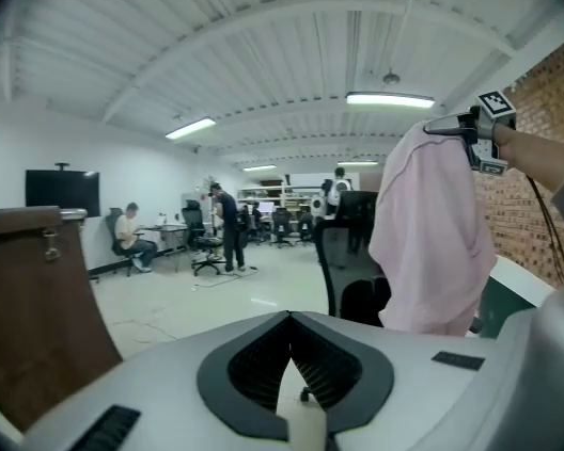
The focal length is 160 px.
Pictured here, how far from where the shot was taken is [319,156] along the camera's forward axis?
4471mm

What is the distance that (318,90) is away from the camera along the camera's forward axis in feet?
6.736

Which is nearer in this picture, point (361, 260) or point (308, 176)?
point (361, 260)

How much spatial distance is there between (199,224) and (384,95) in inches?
132.05

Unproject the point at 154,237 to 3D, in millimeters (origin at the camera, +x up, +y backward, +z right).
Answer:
(-249, -3087, -2846)

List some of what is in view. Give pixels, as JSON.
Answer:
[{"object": "cart", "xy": [16, 302]}, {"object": "garment", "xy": [434, 238]}]

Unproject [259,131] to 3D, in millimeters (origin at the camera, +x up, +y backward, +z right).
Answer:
(2268, -3572, -567)

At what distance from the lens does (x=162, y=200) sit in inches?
130.87

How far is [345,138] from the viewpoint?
12.046 ft

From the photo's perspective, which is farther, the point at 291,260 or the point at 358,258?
the point at 291,260

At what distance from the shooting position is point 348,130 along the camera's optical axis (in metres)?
3.323

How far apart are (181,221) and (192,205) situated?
122.8 centimetres

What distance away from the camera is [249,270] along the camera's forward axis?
2.733 meters

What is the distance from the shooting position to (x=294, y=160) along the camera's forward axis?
466.2cm

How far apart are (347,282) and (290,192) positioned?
4.181m

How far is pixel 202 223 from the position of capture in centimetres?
271.7

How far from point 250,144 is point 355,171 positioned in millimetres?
3227

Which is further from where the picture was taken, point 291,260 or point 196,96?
point 291,260
